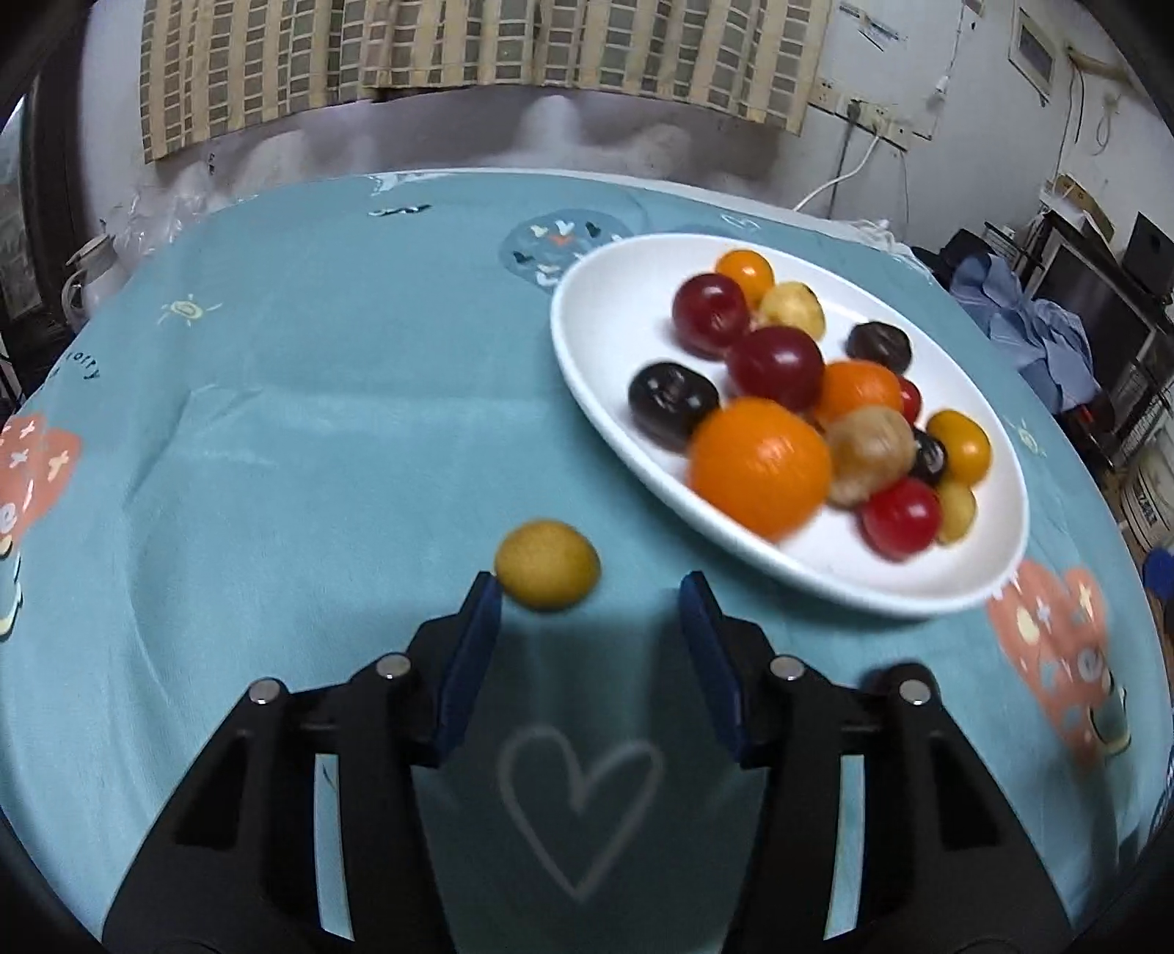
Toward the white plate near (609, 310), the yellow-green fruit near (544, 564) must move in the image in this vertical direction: up.
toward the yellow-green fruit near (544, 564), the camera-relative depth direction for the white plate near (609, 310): closer
